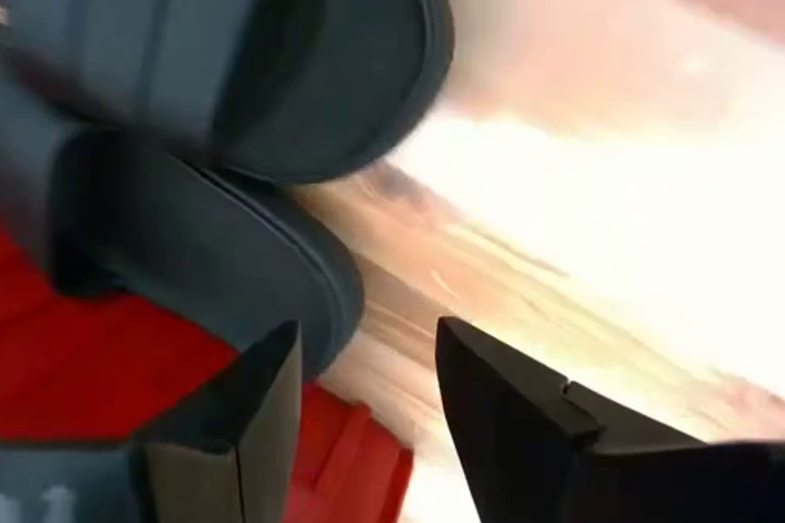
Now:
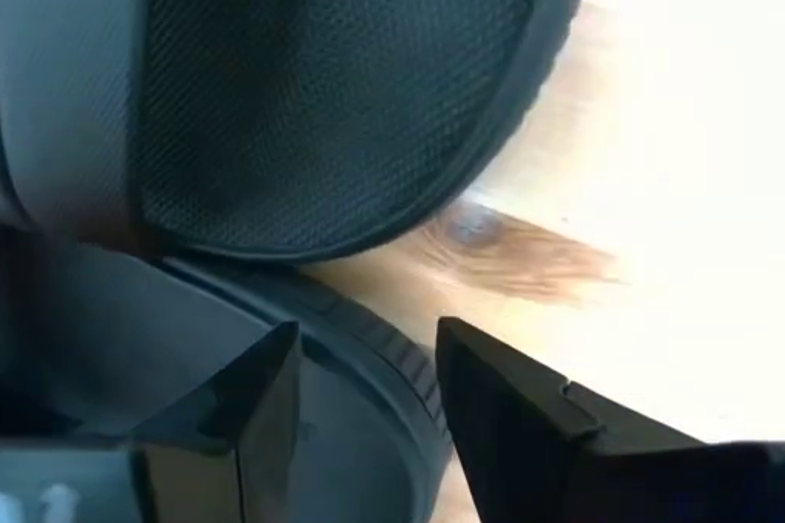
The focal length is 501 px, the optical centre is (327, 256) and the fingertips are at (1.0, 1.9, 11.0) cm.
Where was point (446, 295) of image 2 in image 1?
[373, 222]
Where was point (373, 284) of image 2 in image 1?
[331, 209]
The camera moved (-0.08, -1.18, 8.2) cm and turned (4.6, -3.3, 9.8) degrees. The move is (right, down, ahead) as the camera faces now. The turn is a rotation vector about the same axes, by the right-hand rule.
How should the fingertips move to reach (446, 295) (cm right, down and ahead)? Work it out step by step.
Match in image 1: (373, 222)
Lens distortion: small
With the camera's turn undone = (373, 222) rotated by (-4.6, 3.3, -9.8) degrees = (399, 252)
Parallax in x = 399 - 446 = -47 px
Pixels from centre = 399 - 327 = 72 px
Depth = (focal length · move right - pixels from centre · move ahead) / parallax = (501 · (-0.08) - 72 · 8.2) / (-47) = (-40.08 - 590.4) / (-47) = -630.48 / (-47) = 13.4 cm
Right of the camera = (x - centre x) · depth / focal length = (446 - 327) · 13.4 / 501 = 3.2 cm
Down from the camera = (y - centre y) · depth / focal length = (295 - 256) · 13.4 / 501 = 1.0 cm
Offset = (right, down, depth) - fingertips = (3.2, 1.0, 13.4) - (1.0, 1.9, 11.0) = (2.2, -0.9, 2.4) cm
Is that point where the fingertips would close? no
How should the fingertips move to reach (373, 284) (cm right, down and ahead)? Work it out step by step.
Match in image 1: (331, 209)
Lens distortion: small
With the camera's turn undone = (331, 209) rotated by (-4.6, 3.3, -9.8) degrees = (355, 247)
Parallax in y = 247 - 284 = -37 px
Pixels from centre = 247 - 256 = -9 px
Depth = (focal length · move down - pixels from centre · move ahead) / parallax = (501 · (-1.18) - (-9) · 8.2) / (-37) = (-591.18 - (-73.8)) / (-37) = -517.38 / (-37) = 14.0 cm
Right of the camera = (x - centre x) · depth / focal length = (373 - 327) · 14.0 / 501 = 1.3 cm
Down from the camera = (y - centre y) · depth / focal length = (284 - 256) · 14.0 / 501 = 0.8 cm
Offset = (right, down, depth) - fingertips = (1.3, 0.8, 14.0) - (1.0, 1.9, 11.0) = (0.3, -1.1, 3.0) cm
Is that point where the fingertips would close? no
